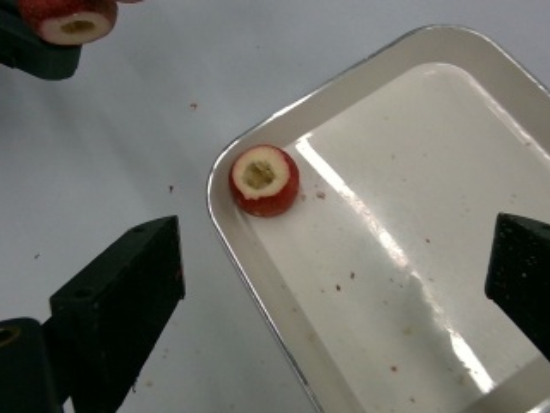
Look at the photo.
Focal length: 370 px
how far the surface at (535, 203) from the surface at (365, 386)
In centimeters, please. -> 10.5cm
Locate the tray floor with one point. Answer 'N/A' if you can't see it. -> (454, 214)
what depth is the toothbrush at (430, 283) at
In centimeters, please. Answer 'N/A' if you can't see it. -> N/A
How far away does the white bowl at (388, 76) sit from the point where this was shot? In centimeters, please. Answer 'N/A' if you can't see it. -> N/A
Need depth of the surface at (241, 293) from the camera. In centimeters, please. -> 16.9cm
